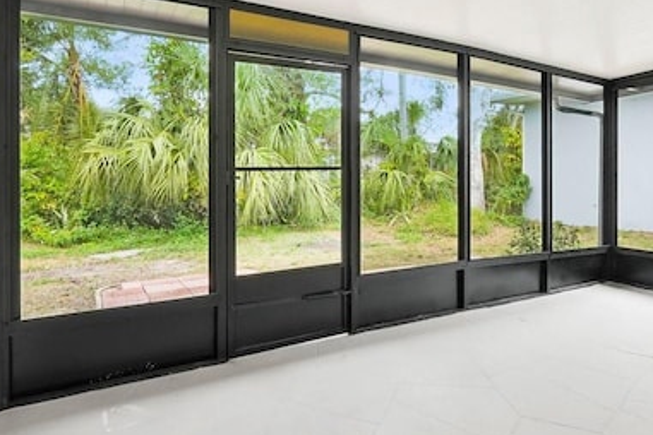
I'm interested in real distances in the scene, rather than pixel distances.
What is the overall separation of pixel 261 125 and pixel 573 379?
2.73 m

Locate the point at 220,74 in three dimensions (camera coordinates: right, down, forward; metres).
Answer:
(-0.71, -0.98, 3.46)

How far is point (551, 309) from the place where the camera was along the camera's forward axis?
4714 millimetres

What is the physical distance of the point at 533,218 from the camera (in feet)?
17.1

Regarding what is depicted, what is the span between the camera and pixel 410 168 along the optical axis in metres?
4.45

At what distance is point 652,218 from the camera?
5.61 meters

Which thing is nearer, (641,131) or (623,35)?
(623,35)

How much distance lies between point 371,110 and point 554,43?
1821 mm

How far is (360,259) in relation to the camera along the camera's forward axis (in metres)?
4.14

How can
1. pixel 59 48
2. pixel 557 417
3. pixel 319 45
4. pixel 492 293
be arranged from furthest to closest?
pixel 492 293
pixel 319 45
pixel 59 48
pixel 557 417

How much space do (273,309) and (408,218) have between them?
1.45m

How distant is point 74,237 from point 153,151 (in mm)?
691

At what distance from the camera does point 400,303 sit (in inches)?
172

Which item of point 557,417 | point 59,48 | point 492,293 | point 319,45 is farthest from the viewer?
point 492,293

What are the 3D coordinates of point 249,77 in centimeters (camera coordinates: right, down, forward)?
(-54, -101, 363)

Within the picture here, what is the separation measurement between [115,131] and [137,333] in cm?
128

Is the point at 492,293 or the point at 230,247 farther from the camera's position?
the point at 492,293

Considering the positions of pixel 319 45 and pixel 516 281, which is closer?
pixel 319 45

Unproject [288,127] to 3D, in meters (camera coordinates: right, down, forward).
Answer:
(-0.27, -0.69, 3.81)

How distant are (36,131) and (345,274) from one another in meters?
2.29

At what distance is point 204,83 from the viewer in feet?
11.4

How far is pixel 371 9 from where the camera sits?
3.57 metres

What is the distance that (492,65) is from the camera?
4.80m
